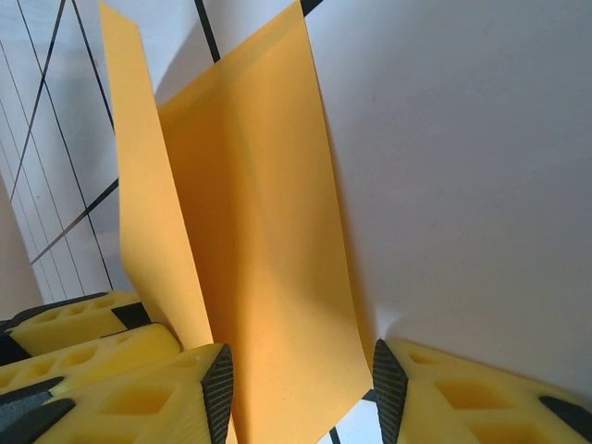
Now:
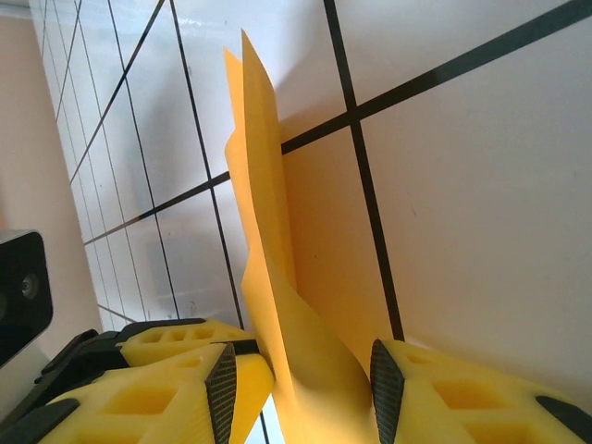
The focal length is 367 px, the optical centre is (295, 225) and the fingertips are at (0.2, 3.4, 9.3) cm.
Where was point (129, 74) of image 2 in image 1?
[46, 78]
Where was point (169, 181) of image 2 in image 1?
[95, 177]
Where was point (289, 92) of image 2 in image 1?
[173, 77]
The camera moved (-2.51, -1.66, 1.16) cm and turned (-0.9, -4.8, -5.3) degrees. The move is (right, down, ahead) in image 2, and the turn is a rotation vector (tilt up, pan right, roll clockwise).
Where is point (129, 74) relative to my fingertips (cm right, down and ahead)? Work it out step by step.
In image 1: (46, 78)
Lens distortion: small
Without the rotation = (46, 78) rotated by (0.9, 4.8, 5.3) degrees = (101, 59)
Disparity in x = 101 - 129 = -28 px
Pixels from centre = 101 - 295 = -194 px
Depth = (focal length × move right - pixels from centre × move ahead) / disparity = (367 × (-2.51) - (-194) × 1.16) / (-28) = (-921.17 - (-225.04)) / (-28) = -696.13 / (-28) = 24.9 cm
Right of the camera ≈ -11.5 cm
Down from the camera ≈ -10.4 cm
From the fingertips = (right, down, depth) - fingertips = (-11.5, -10.4, 24.9) - (0.2, 3.4, 9.3) = (-11.7, -13.8, 15.6) cm
Between the fingers? no
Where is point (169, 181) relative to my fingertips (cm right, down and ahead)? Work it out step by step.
In image 1: (95, 177)
Lens distortion: small
Without the rotation = (95, 177) rotated by (0.9, 4.8, 5.3) degrees = (138, 157)
Disparity in x = 138 - 169 = -31 px
Pixels from centre = 138 - 295 = -157 px
Depth = (focal length × move right - pixels from centre × move ahead) / disparity = (367 × (-2.51) - (-157) × 1.16) / (-31) = (-921.17 - (-182.12)) / (-31) = -739.05 / (-31) = 23.8 cm
Right of the camera = (x - centre x) × depth / focal length = (169 - 295) × 23.8 / 367 = -8.2 cm
Down from the camera = (y - centre y) × depth / focal length = (181 - 225) × 23.8 / 367 = -2.9 cm
From the fingertips = (right, down, depth) - fingertips = (-8.2, -2.9, 23.8) - (0.2, 3.4, 9.3) = (-8.4, -6.3, 14.5) cm
Between the fingers? no
